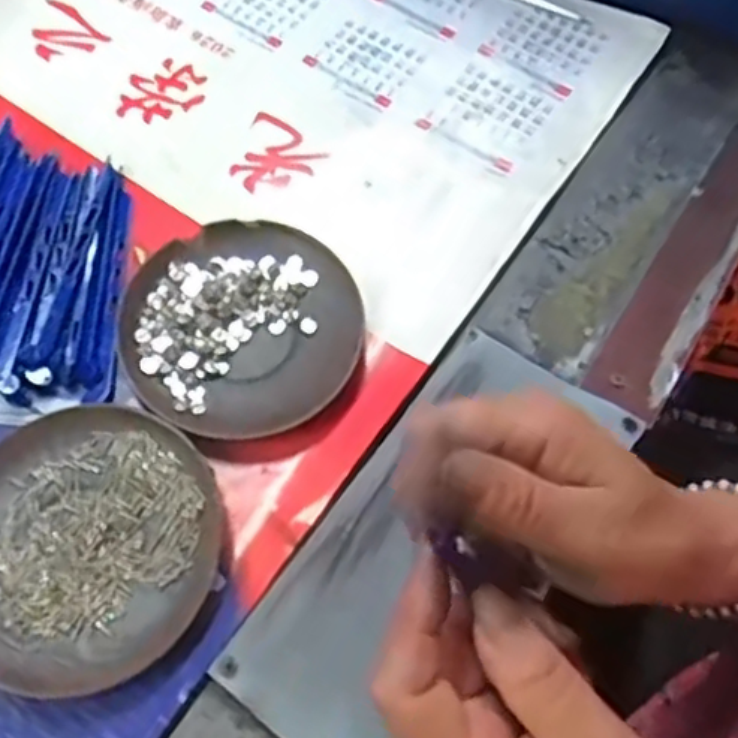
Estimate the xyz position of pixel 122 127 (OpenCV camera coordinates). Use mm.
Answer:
(-141, -138, 477)

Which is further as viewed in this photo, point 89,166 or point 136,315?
point 89,166

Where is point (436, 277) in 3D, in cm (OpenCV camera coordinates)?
(3.5, -4.8, 44.6)

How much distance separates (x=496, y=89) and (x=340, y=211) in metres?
0.133

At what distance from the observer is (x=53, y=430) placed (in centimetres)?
39.4

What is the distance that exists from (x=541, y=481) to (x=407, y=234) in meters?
0.212

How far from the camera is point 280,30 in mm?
519

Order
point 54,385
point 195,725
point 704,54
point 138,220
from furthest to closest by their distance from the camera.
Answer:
point 704,54 > point 138,220 > point 54,385 > point 195,725

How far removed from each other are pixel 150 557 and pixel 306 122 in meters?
0.255

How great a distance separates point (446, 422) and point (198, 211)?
0.238 meters

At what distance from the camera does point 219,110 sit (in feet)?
1.594

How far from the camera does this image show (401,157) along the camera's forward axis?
48.1 centimetres

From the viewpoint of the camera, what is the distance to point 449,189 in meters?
0.475

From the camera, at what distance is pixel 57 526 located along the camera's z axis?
37.9cm

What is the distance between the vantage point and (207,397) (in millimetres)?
406

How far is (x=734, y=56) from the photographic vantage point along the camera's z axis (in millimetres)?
523

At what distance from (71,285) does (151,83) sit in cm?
14.5

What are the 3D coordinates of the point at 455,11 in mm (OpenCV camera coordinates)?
(55, -228, 530)

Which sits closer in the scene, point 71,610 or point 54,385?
point 71,610

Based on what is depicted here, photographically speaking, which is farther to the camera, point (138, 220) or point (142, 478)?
point (138, 220)

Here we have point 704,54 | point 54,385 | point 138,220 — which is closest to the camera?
point 54,385

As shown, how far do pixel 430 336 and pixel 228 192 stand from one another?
0.139 meters

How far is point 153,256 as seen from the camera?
1.415ft
